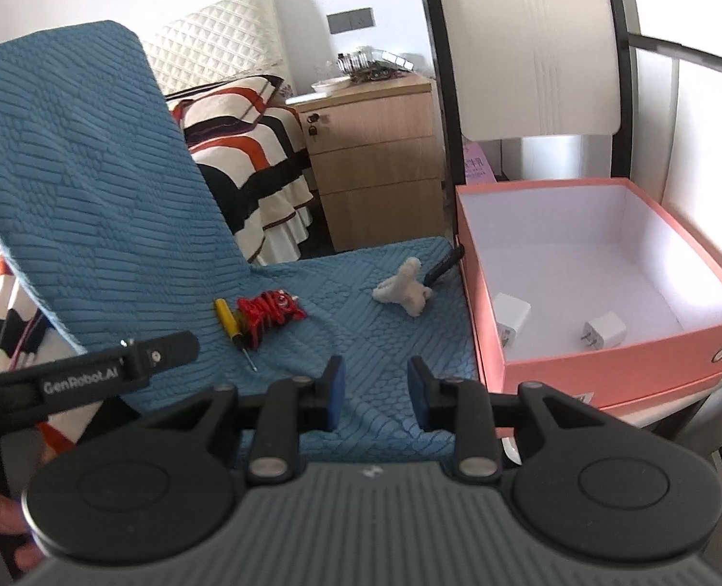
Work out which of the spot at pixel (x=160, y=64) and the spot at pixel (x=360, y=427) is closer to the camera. spot at pixel (x=360, y=427)
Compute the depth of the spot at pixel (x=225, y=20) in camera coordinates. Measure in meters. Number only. 1.058
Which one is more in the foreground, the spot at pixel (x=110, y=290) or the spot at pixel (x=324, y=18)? spot at pixel (x=110, y=290)
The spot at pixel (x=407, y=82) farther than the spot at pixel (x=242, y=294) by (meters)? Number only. 0.320
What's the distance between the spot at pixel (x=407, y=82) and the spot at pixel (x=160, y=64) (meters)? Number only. 1.075
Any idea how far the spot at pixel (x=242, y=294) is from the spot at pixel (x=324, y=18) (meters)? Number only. 1.218
